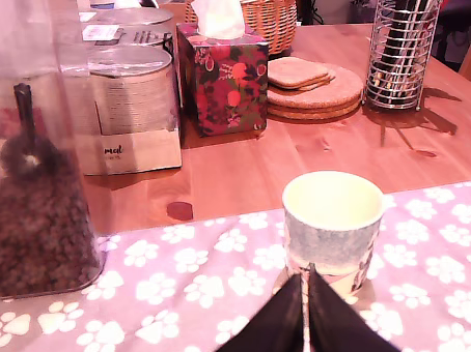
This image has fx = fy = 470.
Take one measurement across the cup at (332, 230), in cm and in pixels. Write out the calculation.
Physical span ≈ 7.0 cm
Opposite edges: (285, 218), (374, 242)
Apparent span = √((374 − 285)² + (242 − 218)²) = 92 px
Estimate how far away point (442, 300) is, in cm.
38.9
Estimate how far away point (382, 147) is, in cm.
62.1
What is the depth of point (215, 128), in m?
0.63
